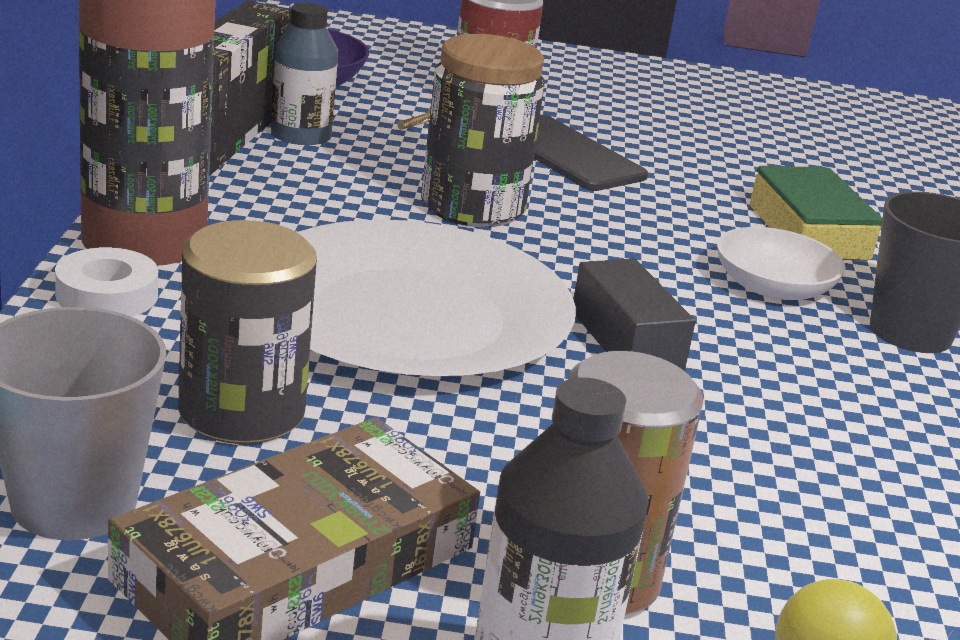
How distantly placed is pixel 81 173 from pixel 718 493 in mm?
484

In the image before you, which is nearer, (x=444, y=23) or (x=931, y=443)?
(x=931, y=443)

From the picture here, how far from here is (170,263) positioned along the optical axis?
1.01 meters

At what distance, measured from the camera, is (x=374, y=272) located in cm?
102.9

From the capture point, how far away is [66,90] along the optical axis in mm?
3238

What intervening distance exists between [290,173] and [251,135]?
0.236 ft

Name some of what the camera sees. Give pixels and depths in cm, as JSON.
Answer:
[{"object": "cup", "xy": [918, 272], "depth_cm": 99.8}, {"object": "bottle", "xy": [304, 78], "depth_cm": 120.1}]

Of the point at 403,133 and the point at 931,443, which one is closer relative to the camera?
the point at 931,443

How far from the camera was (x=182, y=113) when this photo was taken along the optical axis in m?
0.96

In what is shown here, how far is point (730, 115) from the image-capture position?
4.688 ft

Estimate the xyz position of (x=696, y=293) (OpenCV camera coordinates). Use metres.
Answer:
(0.160, -0.020, 1.072)

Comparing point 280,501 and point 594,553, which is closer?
point 594,553

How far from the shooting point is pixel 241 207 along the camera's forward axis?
1107 mm

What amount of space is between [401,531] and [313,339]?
0.744ft

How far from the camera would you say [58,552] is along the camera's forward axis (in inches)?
28.60

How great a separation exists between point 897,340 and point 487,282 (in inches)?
11.59

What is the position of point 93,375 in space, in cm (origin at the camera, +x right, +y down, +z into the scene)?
(-20.5, 2.9, 76.9)

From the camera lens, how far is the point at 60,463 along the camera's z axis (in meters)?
0.70
